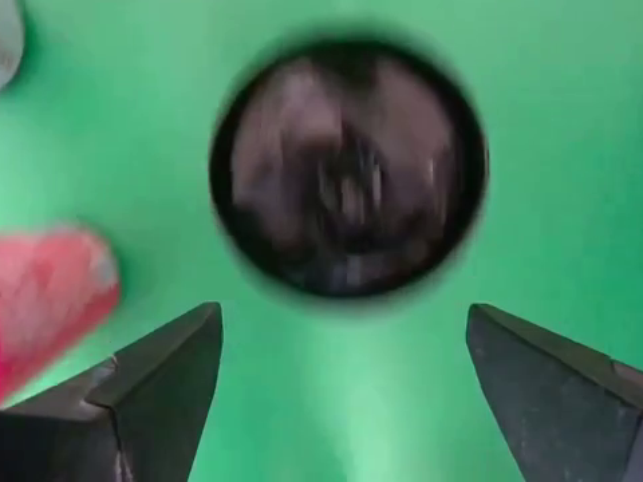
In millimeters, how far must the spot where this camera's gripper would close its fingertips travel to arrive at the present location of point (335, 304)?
130

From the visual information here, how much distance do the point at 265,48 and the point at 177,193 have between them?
85 millimetres

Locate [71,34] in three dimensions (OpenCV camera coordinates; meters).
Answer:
(-0.122, -0.101, 0.207)

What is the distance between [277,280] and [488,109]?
0.464ft

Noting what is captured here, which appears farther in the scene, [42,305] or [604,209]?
[604,209]

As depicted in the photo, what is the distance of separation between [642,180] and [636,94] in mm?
45

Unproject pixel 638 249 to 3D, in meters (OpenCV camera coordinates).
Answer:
(0.175, 0.005, 0.244)

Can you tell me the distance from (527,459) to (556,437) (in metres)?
0.012

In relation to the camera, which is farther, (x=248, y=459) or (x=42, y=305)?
(x=248, y=459)

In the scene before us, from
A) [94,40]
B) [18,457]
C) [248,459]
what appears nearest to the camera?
[18,457]

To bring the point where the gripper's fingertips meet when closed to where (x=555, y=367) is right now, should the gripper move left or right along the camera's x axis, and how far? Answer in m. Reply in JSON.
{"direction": "right", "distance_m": 0.034}

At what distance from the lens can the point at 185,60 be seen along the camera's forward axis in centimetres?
21.3

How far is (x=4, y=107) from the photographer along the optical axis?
210mm

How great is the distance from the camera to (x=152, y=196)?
22.2cm

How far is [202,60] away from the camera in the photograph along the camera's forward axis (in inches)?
8.40

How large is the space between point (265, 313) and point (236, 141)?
0.093 meters

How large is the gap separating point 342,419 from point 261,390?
0.164ft

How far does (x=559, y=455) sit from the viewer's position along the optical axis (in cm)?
7.5

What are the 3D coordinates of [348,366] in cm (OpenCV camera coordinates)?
(1.5, 7.1, 24.5)

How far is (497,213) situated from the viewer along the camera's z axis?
0.773ft

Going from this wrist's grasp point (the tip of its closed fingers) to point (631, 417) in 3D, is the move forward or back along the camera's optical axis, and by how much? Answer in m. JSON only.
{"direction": "back", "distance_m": 0.049}

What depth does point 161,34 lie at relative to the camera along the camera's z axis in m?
0.210

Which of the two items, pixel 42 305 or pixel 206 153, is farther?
pixel 206 153

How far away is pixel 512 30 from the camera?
0.723ft

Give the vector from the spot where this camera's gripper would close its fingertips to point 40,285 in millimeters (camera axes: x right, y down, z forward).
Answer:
(-119, -2, 59)

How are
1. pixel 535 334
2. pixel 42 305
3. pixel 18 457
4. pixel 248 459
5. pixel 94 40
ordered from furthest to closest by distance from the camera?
pixel 248 459
pixel 94 40
pixel 42 305
pixel 535 334
pixel 18 457

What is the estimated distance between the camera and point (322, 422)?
0.250m
